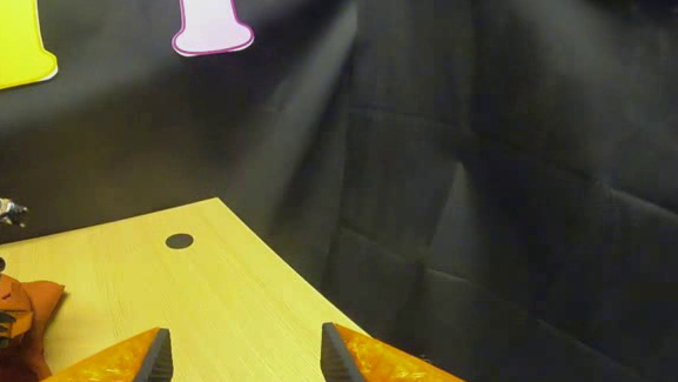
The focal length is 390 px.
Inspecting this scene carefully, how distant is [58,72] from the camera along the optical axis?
47.5 centimetres

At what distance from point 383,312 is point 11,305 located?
93.4 cm

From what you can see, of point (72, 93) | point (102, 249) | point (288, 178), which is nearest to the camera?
point (72, 93)

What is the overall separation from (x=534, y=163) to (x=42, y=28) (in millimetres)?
947

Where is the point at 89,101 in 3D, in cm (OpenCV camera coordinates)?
(-43.3, -18.0, 53.8)

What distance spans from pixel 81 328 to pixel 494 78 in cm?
85.9

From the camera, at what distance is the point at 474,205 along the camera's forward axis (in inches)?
32.03

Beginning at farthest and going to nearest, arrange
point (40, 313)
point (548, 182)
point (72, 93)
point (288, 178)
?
point (288, 178), point (548, 182), point (72, 93), point (40, 313)

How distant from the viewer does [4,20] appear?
36.8 cm

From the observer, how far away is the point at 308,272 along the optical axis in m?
1.123

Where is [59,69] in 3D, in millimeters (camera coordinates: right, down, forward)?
(-464, -236, 475)

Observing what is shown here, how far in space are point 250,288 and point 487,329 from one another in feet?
2.116

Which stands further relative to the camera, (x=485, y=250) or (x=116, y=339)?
(x=485, y=250)

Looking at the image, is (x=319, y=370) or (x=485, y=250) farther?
(x=485, y=250)

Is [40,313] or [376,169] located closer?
[40,313]

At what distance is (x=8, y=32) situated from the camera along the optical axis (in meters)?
0.383

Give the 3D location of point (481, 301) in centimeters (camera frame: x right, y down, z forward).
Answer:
(36.5, 30.5, 85.0)

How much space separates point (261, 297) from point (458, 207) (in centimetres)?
51.3

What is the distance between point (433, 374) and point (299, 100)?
80.8 cm

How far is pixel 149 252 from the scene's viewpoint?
1.994 ft

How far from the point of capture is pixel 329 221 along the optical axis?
1.074m

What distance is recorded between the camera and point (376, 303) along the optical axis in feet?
3.494

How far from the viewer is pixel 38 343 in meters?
0.341
